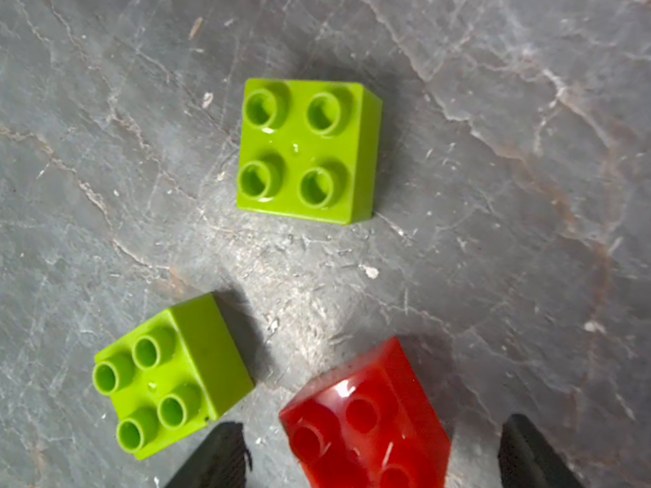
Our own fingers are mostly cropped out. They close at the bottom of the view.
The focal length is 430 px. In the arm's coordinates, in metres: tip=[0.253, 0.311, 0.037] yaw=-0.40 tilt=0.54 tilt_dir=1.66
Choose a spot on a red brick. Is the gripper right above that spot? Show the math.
Red brick: pixel (363, 442)
Spot straight below the gripper: (376, 448)
Offset right in the picture ≈ -0.003 m
Offset up in the picture ≈ 0.001 m
Picture right, in the arm's axes = (cos(yaw), sin(yaw)) = (cos(-0.40), sin(-0.40)) = (0.921, -0.389)
Picture up, in the arm's axes = (-sin(yaw), cos(yaw)) = (0.389, 0.921)
Move = offset right * picture right + offset up * picture up = -0.003 * (0.921, -0.389) + 0.001 * (0.389, 0.921) = (-0.002, 0.002) m
New position = tip + move = (0.253, 0.311) + (-0.002, 0.002) = (0.251, 0.313) m
Distance to move = sqrt((-0.002)^2 + 0.002^2) = 0.003 m
Lined up (within 0.02 m)? 0.003 < 0.02, so yes
